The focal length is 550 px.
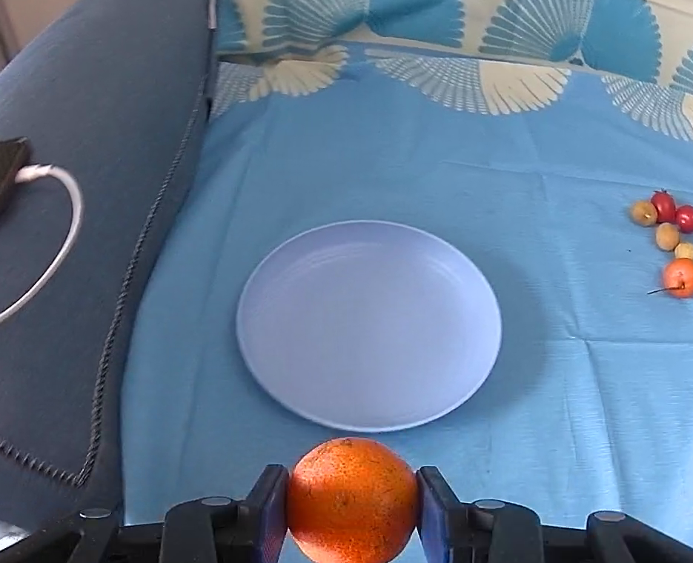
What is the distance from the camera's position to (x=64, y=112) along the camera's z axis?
1.282ft

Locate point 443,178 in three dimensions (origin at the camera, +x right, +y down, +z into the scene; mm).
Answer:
(99, -108, 557)

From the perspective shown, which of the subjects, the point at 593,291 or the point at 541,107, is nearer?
the point at 593,291

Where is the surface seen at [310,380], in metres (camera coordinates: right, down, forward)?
(-0.026, 0.071, 0.393)

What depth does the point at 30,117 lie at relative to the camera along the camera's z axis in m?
0.37

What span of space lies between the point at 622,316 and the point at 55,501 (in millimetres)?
462

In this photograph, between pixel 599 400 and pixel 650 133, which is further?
pixel 650 133

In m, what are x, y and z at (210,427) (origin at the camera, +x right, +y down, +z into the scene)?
(-0.096, 0.101, 0.370)

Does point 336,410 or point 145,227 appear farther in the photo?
point 145,227

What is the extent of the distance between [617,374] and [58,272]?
0.42 meters

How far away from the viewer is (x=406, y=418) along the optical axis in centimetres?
37.4

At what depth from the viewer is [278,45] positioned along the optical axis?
2.238 feet

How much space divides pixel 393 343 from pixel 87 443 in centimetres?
23.4

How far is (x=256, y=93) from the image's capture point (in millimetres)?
654

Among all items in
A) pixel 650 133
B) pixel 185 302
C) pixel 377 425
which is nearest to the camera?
pixel 377 425

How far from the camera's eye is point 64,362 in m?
0.32

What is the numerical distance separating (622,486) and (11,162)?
0.48 m

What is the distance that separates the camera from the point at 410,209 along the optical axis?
526mm

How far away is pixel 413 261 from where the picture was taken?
0.47 meters

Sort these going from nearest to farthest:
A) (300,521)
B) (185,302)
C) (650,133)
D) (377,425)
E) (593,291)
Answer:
(300,521) < (377,425) < (185,302) < (593,291) < (650,133)

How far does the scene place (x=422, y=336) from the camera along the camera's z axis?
42.2 centimetres

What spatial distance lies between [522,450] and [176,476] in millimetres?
243

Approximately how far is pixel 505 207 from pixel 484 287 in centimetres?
13.6
